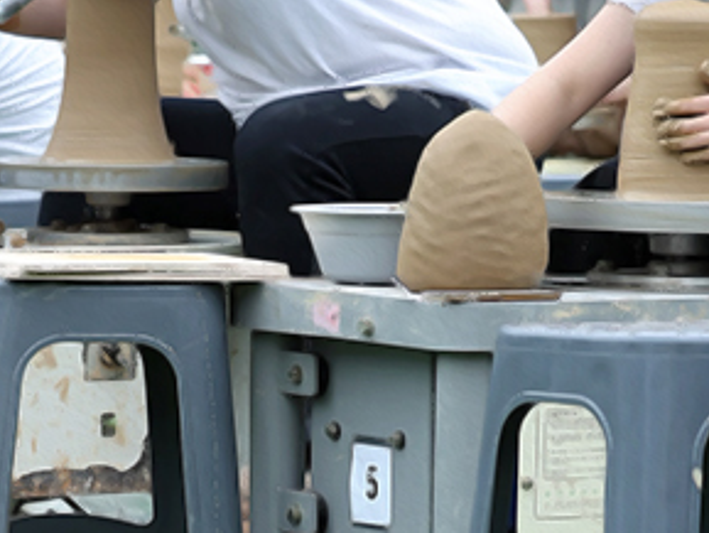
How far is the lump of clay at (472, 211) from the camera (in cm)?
459.6
